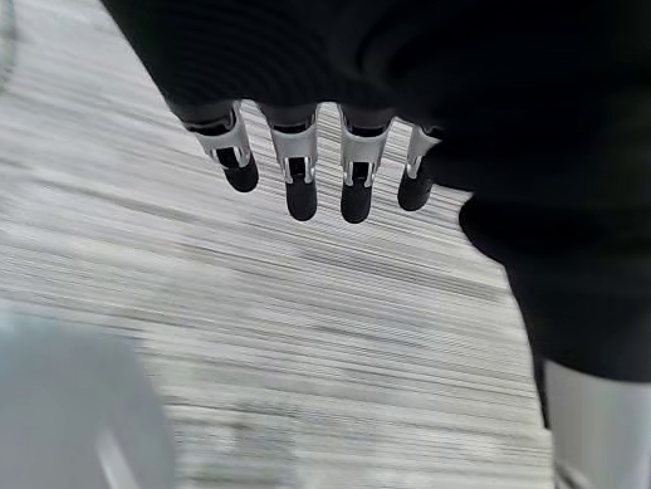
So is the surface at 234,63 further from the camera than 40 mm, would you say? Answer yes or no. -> yes
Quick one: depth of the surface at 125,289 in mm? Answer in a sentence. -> The surface at 125,289 sits about 528 mm away.
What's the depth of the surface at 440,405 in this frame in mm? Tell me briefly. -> Maybe 605 mm.
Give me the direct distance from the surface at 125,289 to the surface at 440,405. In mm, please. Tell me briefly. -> Around 492 mm, point to point.
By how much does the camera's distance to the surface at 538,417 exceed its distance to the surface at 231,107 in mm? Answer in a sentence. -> The gap is 536 mm.
